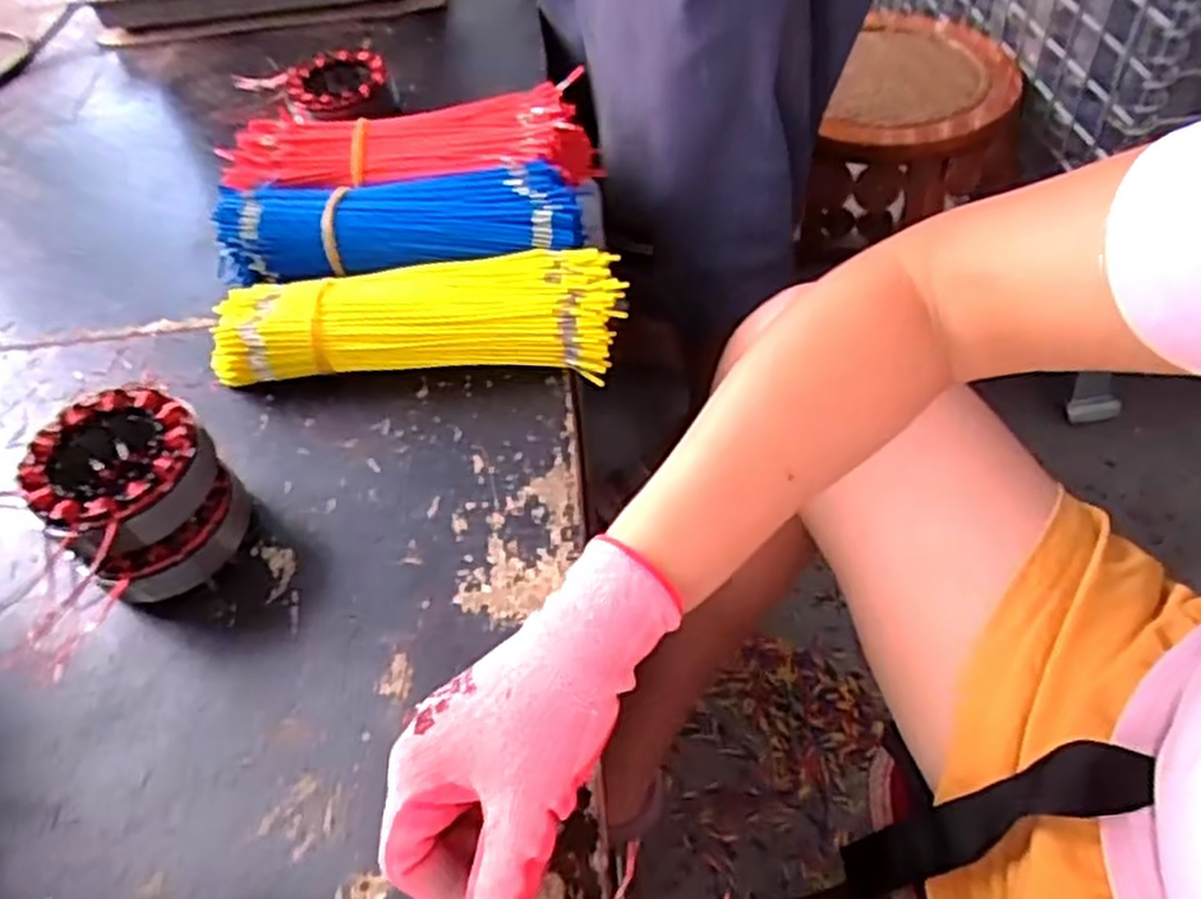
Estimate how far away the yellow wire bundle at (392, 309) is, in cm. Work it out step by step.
Edge pixels: (216, 317), (623, 317)
Actual size ≈ 25.6 cm
Size in the image = 623 - 216 = 407 px
Focal length ≈ 880 px
Distance from the camera = focal length · actual size / size in the image = 880 · 25.6 / 407 = 55.4 cm
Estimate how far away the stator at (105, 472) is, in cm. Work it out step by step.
Edge pixels: (54, 530), (188, 405)
Actual size ≈ 9.4 cm
Size in the image = √((188 - 54)² + (530 - 405)²) = 183 px
Distance from the camera = focal length · actual size / size in the image = 880 · 9.4 / 183 = 45.2 cm
